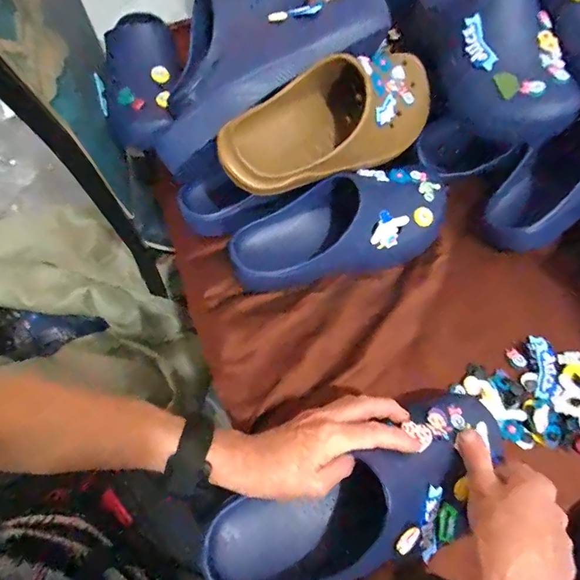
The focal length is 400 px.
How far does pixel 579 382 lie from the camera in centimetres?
45.5

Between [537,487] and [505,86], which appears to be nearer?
[537,487]

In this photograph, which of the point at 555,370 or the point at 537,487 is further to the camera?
the point at 555,370

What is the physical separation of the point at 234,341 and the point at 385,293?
19.4 cm

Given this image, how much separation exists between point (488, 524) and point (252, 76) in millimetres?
596

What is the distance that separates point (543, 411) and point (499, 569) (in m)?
0.224

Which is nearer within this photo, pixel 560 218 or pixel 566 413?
pixel 566 413

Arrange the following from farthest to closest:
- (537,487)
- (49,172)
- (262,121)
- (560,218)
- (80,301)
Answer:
1. (49,172)
2. (80,301)
3. (560,218)
4. (262,121)
5. (537,487)

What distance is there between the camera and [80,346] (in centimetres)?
92.4

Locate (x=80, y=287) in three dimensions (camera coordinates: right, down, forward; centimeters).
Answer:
(-47.9, -0.5, 90.4)

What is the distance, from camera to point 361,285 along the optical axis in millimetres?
496

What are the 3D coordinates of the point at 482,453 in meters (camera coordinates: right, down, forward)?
(0.163, 0.138, 0.334)

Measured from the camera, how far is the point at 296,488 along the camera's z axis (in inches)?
12.80

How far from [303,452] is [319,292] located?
21.5 centimetres

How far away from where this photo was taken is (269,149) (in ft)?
1.431

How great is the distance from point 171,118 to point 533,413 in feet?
2.004

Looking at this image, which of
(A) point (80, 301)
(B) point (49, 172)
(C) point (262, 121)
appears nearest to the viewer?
(C) point (262, 121)

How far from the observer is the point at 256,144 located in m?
0.427

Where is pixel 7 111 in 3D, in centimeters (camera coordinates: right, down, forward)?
(-101.6, -64.2, 142.5)

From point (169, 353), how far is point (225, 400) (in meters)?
0.589

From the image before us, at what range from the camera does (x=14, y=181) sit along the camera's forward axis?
1297 mm

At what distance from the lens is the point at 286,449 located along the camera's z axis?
32.3cm

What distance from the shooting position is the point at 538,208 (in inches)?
19.12
